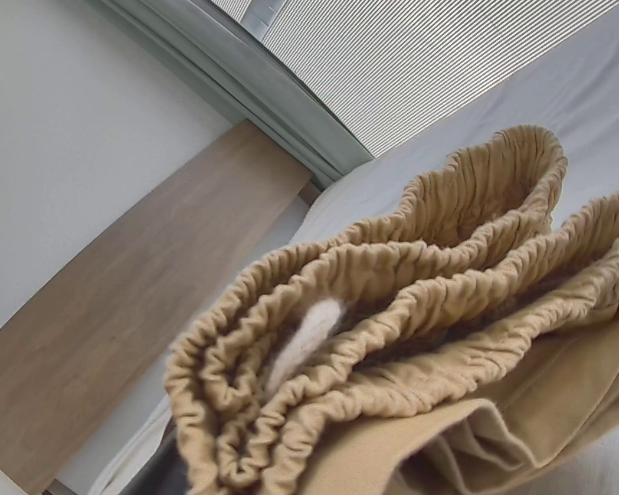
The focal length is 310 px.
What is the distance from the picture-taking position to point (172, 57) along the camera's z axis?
1.11 m

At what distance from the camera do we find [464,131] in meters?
0.68

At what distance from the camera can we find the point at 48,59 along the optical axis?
838 millimetres

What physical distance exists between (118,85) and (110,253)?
747 millimetres

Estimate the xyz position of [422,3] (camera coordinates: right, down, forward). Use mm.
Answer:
(380, -733, 777)

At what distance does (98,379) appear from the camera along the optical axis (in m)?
0.67

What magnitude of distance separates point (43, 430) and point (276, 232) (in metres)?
1.00

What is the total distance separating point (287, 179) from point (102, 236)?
2.443 ft

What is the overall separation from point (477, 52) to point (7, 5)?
1.99 m

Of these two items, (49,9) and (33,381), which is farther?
(49,9)

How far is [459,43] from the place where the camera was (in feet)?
2.68

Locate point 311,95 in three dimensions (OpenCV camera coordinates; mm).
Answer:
(26, -611, 1175)

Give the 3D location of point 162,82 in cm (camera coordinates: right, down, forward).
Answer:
(-62.0, -73.1, 113.8)

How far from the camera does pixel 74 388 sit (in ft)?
2.06

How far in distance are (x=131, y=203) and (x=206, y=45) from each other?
2.225 feet

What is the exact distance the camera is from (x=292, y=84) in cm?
106.9

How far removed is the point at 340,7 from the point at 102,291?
47.03 inches

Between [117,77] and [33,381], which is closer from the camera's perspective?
[33,381]

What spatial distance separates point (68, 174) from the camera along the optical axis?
2.669 feet

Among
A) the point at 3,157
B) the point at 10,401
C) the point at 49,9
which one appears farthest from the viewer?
the point at 49,9

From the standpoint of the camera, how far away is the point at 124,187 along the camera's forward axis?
92.6 cm

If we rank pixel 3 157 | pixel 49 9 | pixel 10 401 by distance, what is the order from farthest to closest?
pixel 49 9 > pixel 3 157 > pixel 10 401
